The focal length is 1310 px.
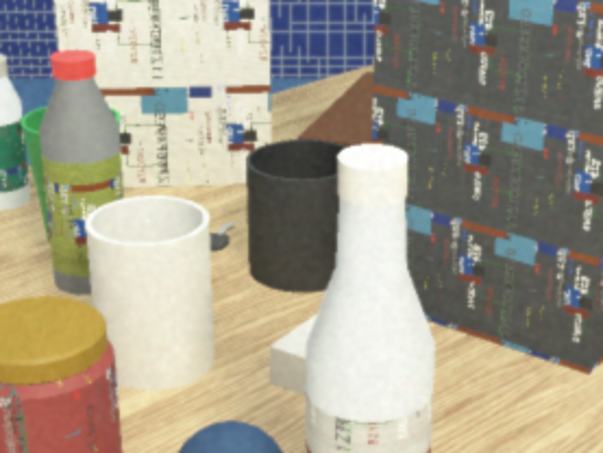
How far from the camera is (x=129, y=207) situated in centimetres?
86.1

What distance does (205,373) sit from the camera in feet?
2.80

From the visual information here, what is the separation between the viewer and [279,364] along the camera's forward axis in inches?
32.67

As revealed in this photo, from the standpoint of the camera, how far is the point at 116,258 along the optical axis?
0.80m

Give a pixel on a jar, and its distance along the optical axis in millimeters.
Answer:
(42, 408), 678 millimeters

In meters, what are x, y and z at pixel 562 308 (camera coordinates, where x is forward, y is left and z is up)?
(0.840, -0.169, -0.053)

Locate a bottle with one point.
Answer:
[77, 164]

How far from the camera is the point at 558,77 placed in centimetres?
78.7

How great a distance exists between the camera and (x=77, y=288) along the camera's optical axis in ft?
3.14

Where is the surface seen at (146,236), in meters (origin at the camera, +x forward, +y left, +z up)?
(0.873, 0.102, -0.007)

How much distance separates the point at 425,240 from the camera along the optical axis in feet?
2.93

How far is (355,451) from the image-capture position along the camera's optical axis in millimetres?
596
